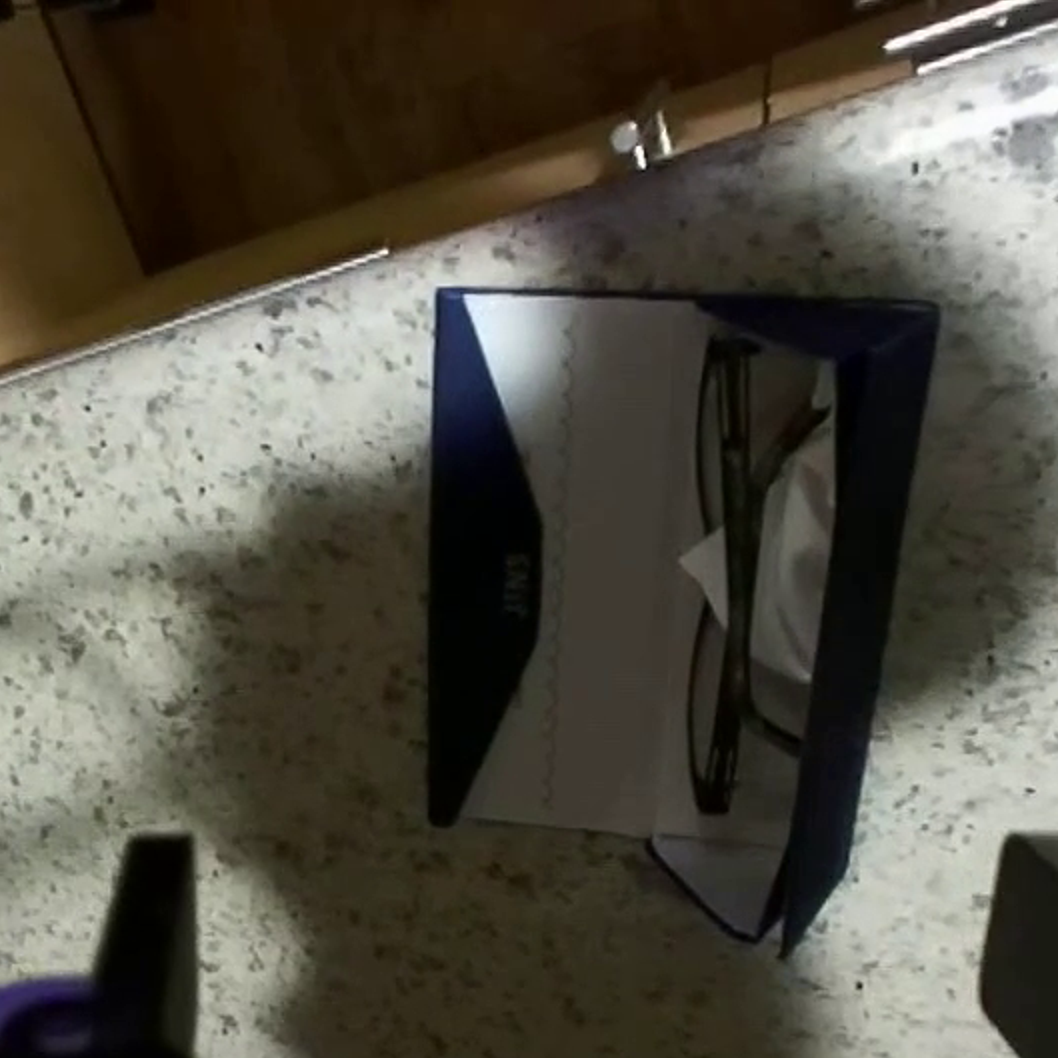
> Guess how far the open case at (611,577) is from the lens. Give it in millimetres.
422
> Verify: width of the open case at (611,577) > 200mm?
no
